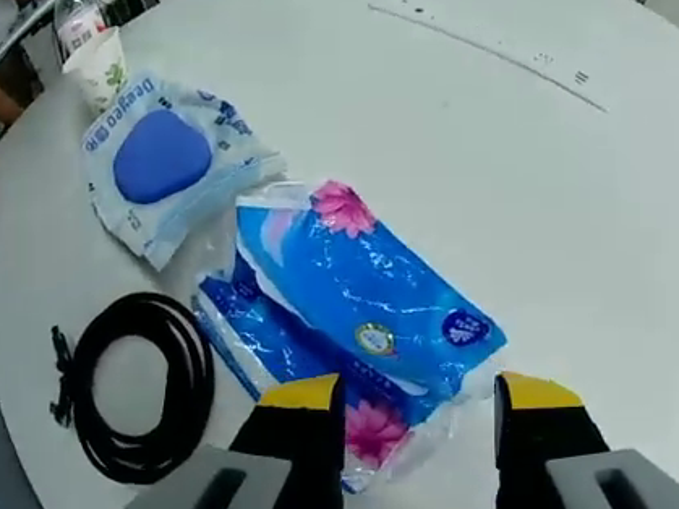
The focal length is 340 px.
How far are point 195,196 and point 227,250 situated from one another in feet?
0.131

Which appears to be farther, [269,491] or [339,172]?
[339,172]

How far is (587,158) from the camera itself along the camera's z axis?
19.4 centimetres

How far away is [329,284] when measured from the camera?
145mm

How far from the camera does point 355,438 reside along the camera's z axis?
127 mm

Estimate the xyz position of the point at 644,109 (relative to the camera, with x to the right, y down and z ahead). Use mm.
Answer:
(292, -141, 214)

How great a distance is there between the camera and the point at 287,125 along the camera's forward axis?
0.772 ft

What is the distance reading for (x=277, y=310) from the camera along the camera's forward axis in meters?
0.156

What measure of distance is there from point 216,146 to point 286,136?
0.050 metres

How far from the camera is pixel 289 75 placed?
0.268 metres

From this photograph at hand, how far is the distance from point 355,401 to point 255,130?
0.642 ft

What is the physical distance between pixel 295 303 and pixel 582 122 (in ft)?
0.837

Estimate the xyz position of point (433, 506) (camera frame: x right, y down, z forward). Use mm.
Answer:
(35, 115, 120)

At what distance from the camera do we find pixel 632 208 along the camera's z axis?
0.171m

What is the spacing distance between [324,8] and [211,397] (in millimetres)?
403

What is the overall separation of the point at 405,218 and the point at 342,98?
0.118m

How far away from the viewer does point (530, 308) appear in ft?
0.509

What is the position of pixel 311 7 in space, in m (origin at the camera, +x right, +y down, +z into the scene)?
(-0.049, -0.295, 0.340)

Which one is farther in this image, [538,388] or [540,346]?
[540,346]

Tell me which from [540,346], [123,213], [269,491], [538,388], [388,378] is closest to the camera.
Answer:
[269,491]

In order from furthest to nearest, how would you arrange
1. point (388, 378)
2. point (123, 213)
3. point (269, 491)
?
point (123, 213), point (388, 378), point (269, 491)

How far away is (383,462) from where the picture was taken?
127 millimetres
